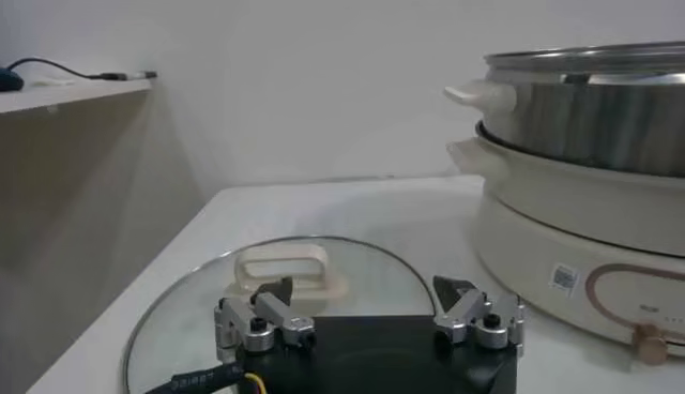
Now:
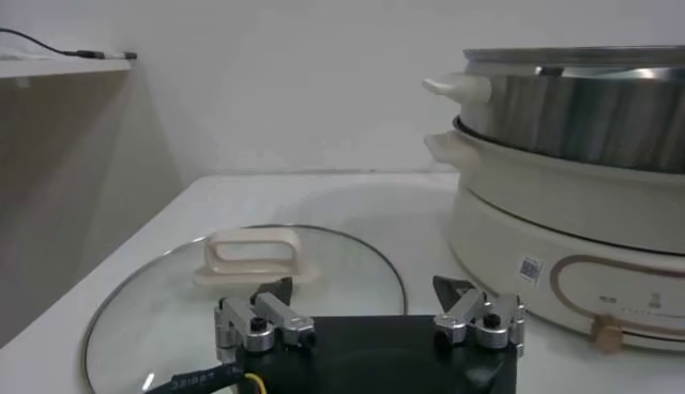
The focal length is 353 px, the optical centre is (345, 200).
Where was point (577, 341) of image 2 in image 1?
[618, 351]
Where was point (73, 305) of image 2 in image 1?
[111, 325]
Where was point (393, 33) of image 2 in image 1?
[407, 38]
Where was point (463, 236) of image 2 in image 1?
[491, 243]
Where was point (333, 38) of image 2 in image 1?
[347, 46]
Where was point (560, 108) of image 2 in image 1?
[590, 116]
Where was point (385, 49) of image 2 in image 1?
[400, 55]
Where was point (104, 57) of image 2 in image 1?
[126, 78]
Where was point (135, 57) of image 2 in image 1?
[155, 75]
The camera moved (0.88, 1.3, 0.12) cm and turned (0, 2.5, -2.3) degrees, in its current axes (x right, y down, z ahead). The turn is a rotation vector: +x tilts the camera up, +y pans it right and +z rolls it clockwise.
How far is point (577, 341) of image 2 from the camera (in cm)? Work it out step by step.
Match in image 1: (618, 351)
Lens distortion: small
Without the rotation = (618, 351) rotated by (0, -2.5, 2.3) degrees = (588, 356)
Disparity in y = 356 - 341 = 15 px
Pixels from centre = 356 - 200 = 156 px
Depth = (focal length × move down - pixels from centre × move ahead) / disparity = (353 × 1.3 - 156 × 0.12) / 15 = (458.9 - 18.72) / 15 = 440.18 / 15 = 29.3 cm
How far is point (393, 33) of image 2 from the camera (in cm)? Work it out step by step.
Match in image 1: (407, 38)
Lens distortion: small
Without the rotation = (407, 38) rotated by (0, -2.5, 2.3) degrees = (398, 41)
Disparity in y = 41 - 33 = 8 px, too small to triangulate
Depth by eye ≈ 58.1 cm
